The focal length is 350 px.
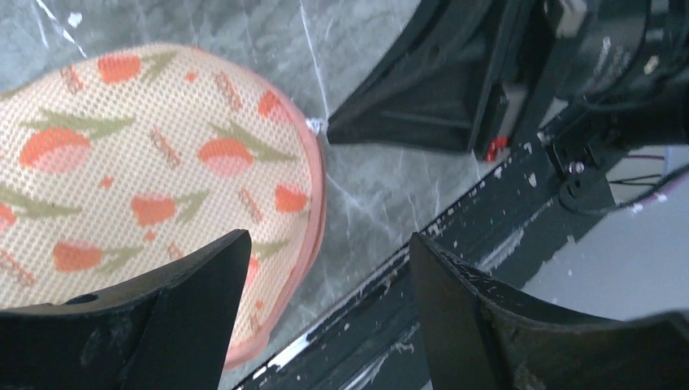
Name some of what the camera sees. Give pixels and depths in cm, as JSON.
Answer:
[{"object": "bag", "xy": [145, 155], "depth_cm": 19.0}]

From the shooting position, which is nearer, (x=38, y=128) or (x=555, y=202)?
(x=38, y=128)

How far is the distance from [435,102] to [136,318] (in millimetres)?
156

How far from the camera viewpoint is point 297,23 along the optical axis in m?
0.25

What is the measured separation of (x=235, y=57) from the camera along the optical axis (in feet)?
0.78

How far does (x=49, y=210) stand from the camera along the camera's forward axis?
17.5cm

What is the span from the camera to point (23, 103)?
0.17m

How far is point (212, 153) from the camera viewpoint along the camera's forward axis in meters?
0.20

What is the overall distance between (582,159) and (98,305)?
394 mm

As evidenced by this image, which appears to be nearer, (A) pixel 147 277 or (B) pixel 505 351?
(B) pixel 505 351

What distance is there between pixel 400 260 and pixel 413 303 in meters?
0.04

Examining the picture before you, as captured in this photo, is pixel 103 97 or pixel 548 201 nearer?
pixel 103 97

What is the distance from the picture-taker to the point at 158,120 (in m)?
0.19

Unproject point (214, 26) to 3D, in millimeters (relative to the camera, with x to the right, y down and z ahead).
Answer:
(-86, -113, 231)

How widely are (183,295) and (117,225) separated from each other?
0.13 m

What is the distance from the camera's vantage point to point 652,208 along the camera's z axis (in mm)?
387

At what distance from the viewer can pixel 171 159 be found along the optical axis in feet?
0.64

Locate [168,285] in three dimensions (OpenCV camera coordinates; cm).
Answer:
(-4.2, 2.1, 8.4)
